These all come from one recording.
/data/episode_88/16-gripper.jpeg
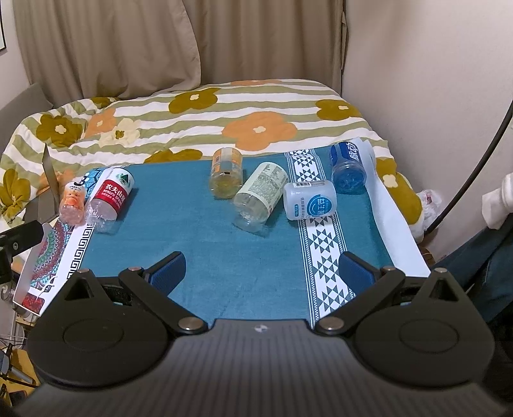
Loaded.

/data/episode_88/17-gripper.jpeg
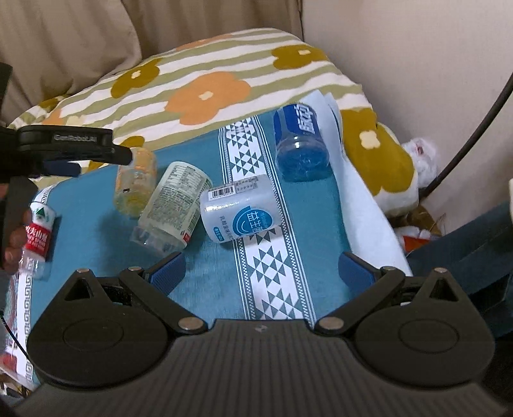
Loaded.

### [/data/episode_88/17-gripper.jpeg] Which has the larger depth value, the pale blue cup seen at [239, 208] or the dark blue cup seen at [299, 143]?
dark blue cup

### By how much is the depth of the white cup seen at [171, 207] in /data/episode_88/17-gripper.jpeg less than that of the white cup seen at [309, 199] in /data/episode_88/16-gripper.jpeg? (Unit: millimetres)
113

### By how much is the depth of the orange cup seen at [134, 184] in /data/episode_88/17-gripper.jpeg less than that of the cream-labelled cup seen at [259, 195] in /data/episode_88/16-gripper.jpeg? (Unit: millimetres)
86

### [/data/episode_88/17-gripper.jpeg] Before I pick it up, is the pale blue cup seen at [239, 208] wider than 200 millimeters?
No.

